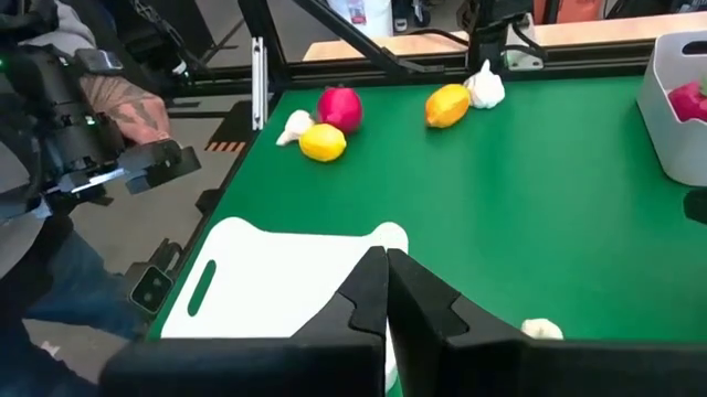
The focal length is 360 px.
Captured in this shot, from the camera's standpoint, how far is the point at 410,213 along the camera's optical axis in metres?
0.431

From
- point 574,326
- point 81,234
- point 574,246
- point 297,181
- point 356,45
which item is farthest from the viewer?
point 81,234

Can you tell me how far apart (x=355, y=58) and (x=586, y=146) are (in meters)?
0.411

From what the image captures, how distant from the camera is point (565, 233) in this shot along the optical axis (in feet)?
1.237

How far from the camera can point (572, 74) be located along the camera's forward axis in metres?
0.544

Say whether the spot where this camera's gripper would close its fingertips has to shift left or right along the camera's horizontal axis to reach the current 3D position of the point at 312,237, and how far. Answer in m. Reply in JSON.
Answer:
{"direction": "left", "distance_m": 0.054}

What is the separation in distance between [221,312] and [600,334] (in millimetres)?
346

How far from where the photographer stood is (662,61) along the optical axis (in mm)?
458

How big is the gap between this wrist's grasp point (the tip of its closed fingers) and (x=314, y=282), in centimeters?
29.0

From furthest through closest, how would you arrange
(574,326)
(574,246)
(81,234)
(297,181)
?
(81,234), (297,181), (574,246), (574,326)

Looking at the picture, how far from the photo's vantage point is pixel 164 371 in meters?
0.035

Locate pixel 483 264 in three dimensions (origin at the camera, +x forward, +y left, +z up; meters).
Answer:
(0.371, -0.132, -0.067)

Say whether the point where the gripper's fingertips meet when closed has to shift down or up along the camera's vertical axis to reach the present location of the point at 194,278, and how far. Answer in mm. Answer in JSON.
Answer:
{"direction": "down", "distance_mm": 54}

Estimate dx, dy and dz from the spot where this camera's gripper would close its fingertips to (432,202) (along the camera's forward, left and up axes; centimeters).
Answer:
(32.8, -8.3, 1.6)

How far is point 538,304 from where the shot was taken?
33.4 centimetres

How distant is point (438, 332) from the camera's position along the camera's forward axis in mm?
62

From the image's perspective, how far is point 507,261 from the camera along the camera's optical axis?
0.368 m

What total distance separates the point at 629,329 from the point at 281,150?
18.45 inches

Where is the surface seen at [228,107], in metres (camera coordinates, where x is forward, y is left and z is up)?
(2.360, 0.840, 0.611)

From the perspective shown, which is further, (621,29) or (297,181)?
(621,29)

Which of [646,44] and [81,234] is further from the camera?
[81,234]

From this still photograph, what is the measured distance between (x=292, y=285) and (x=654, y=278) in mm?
352

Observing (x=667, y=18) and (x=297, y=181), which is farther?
(x=667, y=18)

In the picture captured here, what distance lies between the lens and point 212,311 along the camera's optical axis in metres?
0.342

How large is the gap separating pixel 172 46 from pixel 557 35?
699mm

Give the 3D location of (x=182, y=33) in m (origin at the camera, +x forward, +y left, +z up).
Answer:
(2.616, 1.269, 1.225)

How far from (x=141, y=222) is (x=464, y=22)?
1.782 meters
